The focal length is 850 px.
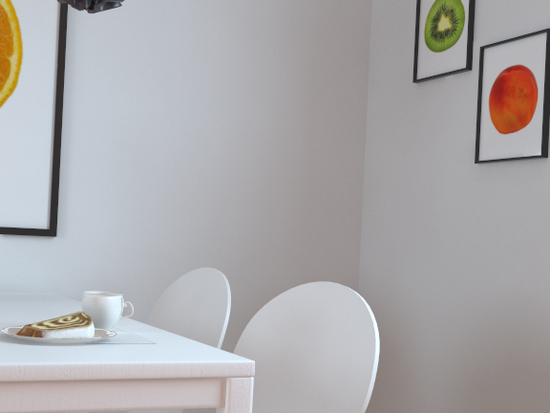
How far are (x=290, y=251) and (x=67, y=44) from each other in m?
0.96

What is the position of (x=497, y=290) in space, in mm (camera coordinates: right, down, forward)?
(589, 223, 2322)

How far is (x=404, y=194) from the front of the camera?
271cm

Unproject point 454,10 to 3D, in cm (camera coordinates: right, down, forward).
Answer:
(51, -56, 254)

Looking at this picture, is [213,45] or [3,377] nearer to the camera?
[3,377]

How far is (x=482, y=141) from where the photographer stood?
7.87ft

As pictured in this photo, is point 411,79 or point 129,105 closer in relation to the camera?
point 129,105

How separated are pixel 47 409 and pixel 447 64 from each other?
5.86ft

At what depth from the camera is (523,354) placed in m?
2.23

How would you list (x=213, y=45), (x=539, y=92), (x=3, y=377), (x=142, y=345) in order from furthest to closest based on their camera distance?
(x=213, y=45) > (x=539, y=92) > (x=142, y=345) > (x=3, y=377)

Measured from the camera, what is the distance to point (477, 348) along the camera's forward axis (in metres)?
2.37

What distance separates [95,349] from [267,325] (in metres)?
0.66

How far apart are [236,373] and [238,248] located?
1.45 m

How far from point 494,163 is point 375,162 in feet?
1.81

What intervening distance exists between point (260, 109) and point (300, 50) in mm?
248

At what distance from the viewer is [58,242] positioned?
241cm

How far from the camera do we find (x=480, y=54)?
2.42m

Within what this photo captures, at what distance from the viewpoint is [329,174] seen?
285 centimetres

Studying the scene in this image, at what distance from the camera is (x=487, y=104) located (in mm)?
2394

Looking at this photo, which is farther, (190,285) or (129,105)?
(129,105)

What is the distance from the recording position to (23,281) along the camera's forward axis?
7.74ft

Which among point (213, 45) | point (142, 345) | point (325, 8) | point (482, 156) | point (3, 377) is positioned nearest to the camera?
point (3, 377)

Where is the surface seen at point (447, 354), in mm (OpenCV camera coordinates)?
(490, 423, 2479)
